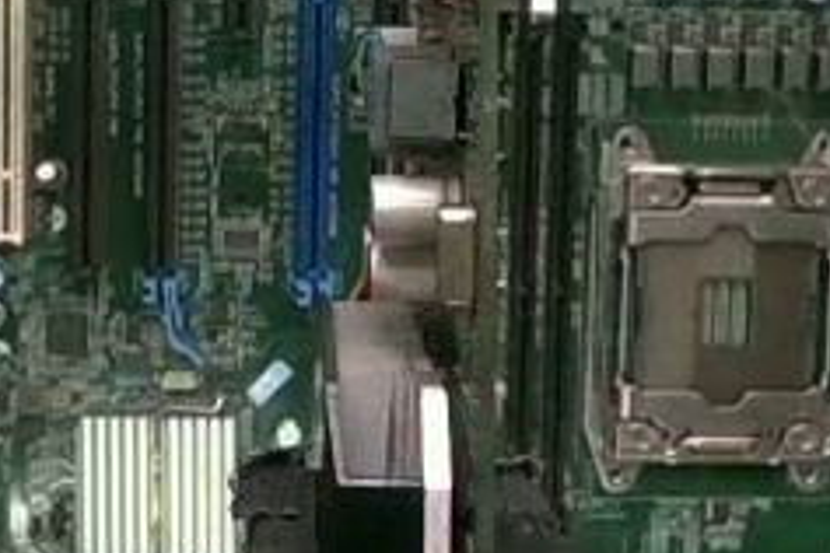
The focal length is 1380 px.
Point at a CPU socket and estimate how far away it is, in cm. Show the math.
Position in the image: (719, 344)
Endpoints: (721, 169), (721, 463)
Size in the image = 463 − 169 = 294 px
Actual size ≈ 8.3 cm
Depth = focal length × actual size ÷ size in the image = 1380 × 8.3 ÷ 294 = 39.0 cm
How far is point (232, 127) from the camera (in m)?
0.377
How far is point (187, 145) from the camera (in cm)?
37.7
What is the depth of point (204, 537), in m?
0.379
